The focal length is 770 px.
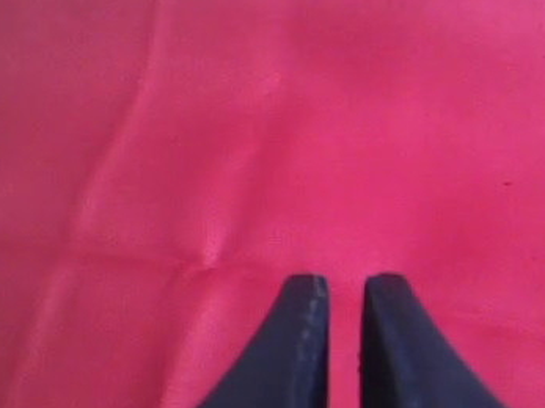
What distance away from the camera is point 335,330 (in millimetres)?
256

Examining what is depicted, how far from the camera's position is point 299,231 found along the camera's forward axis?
273 mm

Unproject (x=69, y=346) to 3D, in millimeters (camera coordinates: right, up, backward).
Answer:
(-69, -48, -281)

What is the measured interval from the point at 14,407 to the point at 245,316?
8.3 cm

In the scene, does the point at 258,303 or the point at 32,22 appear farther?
the point at 32,22

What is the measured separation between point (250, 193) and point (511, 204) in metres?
0.093

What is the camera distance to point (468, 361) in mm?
241

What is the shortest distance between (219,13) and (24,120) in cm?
9.1

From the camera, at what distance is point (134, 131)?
31.1 centimetres

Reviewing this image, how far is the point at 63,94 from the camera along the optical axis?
32.8 cm

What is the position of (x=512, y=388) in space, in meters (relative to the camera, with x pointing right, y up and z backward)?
(0.072, -0.055, -0.234)

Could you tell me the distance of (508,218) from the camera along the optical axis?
0.254 metres

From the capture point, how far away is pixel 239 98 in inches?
11.94

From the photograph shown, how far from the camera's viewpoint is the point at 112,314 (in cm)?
28.1

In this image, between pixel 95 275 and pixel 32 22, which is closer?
pixel 95 275

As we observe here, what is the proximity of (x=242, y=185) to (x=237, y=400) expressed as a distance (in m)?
0.205

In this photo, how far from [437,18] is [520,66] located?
1.50 inches

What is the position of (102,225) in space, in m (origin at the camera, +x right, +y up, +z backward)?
(-0.062, -0.007, -0.297)

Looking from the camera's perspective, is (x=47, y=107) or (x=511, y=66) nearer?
(x=511, y=66)

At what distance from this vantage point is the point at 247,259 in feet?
0.901
